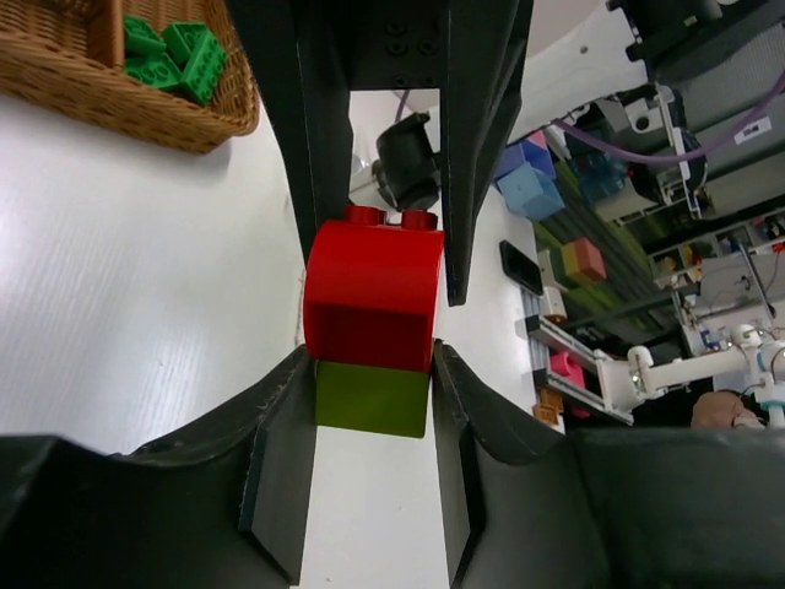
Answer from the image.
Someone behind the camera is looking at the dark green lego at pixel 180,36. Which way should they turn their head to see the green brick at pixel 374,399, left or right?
right
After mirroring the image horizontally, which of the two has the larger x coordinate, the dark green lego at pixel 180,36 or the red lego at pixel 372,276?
the dark green lego
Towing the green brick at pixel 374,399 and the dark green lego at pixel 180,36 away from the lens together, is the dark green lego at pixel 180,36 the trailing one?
no
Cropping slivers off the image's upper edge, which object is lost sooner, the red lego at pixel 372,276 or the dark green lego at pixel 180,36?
the dark green lego
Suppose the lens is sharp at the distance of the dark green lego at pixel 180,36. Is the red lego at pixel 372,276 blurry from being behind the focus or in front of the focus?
in front of the focus
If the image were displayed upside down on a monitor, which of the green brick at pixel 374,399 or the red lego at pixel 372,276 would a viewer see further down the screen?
the red lego
